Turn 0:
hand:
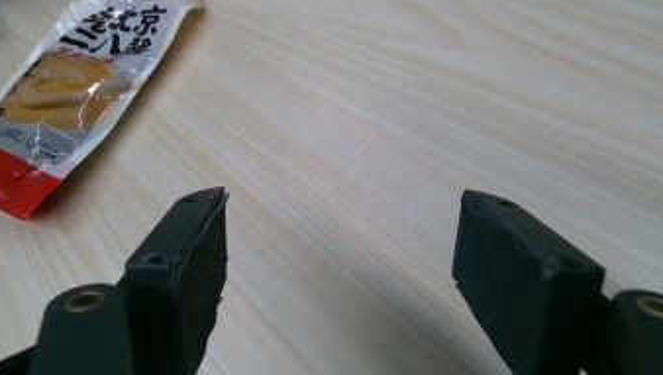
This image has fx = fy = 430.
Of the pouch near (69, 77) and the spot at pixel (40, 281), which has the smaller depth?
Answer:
The spot at pixel (40, 281).
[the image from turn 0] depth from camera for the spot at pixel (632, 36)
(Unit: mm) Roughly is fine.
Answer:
Approx. 164 mm.
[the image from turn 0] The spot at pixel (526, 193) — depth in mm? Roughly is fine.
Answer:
Approx. 145 mm.
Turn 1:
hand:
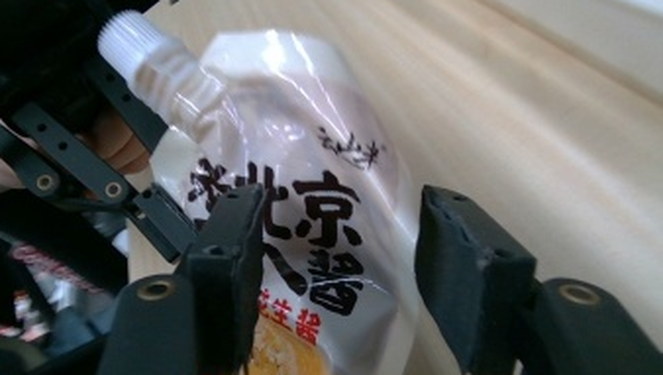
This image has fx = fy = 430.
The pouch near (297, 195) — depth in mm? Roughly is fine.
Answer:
Approx. 116 mm.
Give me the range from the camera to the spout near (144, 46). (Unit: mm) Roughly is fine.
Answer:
Approx. 141 mm.
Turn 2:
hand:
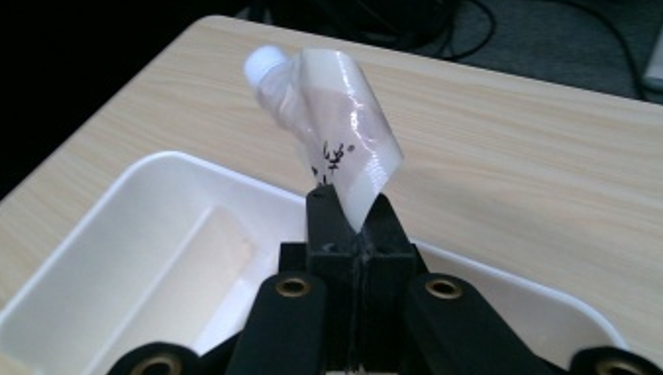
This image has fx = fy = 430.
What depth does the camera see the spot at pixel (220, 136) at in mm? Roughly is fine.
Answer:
Approx. 359 mm.
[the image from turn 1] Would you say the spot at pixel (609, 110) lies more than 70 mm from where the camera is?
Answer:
Yes.
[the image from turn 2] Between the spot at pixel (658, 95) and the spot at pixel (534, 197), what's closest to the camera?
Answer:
The spot at pixel (534, 197).
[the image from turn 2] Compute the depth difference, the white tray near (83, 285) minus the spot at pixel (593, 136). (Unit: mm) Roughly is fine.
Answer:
Approx. -84 mm.
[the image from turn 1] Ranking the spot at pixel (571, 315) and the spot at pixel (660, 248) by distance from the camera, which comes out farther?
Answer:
The spot at pixel (660, 248).
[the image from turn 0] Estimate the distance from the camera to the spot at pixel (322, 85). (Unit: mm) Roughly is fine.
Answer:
Approx. 186 mm.
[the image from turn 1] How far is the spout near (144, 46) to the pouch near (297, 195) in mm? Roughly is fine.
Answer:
Approx. 79 mm.
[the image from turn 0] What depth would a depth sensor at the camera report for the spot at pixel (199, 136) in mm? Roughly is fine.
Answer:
Approx. 188 mm.
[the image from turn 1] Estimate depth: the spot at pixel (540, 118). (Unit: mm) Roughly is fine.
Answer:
Approx. 188 mm.
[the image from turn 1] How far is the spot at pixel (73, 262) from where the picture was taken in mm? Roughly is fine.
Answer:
Approx. 509 mm.
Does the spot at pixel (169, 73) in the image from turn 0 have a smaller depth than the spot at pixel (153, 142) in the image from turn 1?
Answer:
No.
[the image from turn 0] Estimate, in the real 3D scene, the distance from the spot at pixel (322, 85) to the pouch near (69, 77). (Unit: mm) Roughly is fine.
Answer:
Approx. 126 mm.
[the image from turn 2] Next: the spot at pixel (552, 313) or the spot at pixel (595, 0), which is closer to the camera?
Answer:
The spot at pixel (552, 313).
